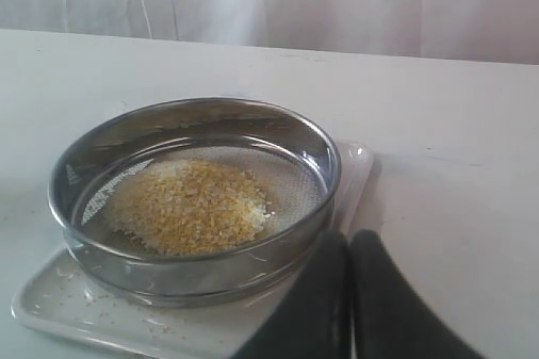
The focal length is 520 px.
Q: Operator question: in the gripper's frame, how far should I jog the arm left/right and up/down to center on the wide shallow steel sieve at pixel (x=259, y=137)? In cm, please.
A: Left by 6.9 centimetres, down by 9.5 centimetres
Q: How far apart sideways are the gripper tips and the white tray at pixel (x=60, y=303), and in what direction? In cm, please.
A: Left by 17.7 centimetres
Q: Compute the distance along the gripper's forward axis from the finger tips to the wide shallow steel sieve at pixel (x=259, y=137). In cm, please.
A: 33.8 centimetres
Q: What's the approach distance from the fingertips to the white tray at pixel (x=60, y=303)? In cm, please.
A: 17.9 centimetres
